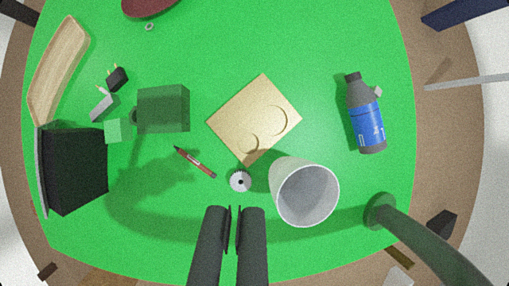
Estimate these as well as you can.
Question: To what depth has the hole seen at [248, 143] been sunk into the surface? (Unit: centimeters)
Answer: 0.8 centimeters

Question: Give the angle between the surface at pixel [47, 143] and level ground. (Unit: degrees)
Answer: 0°

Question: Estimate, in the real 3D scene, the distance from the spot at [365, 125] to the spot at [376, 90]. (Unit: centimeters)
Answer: 9.1 centimeters

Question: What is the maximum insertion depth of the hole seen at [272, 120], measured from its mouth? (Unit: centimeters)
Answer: 0.6 centimeters

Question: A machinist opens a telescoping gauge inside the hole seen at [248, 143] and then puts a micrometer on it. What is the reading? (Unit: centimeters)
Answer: 3.2 centimeters

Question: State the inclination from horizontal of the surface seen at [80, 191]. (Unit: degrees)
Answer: 90°

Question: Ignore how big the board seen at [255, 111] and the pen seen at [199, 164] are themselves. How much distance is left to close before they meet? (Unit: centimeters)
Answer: 4.3 centimeters

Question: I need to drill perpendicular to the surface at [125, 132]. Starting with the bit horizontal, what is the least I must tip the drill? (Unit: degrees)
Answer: 0°

